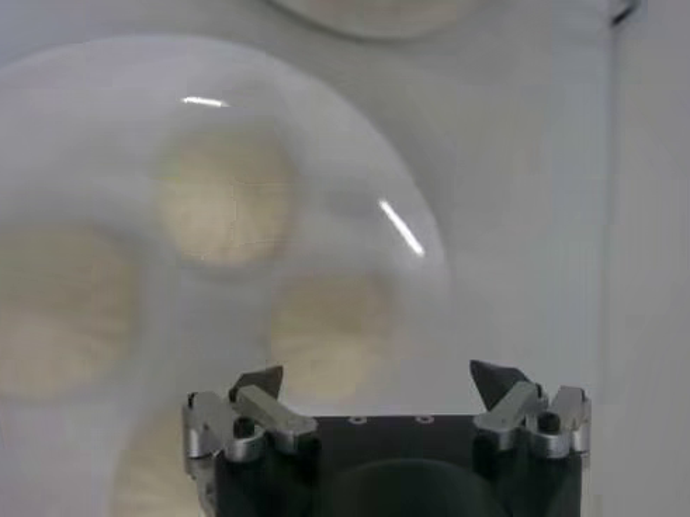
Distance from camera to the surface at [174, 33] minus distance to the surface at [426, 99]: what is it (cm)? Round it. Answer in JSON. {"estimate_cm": -8}
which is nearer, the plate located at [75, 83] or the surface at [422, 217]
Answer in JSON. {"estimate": "plate located at [75, 83]"}
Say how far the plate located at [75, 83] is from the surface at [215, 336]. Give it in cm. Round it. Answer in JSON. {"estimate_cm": 15}
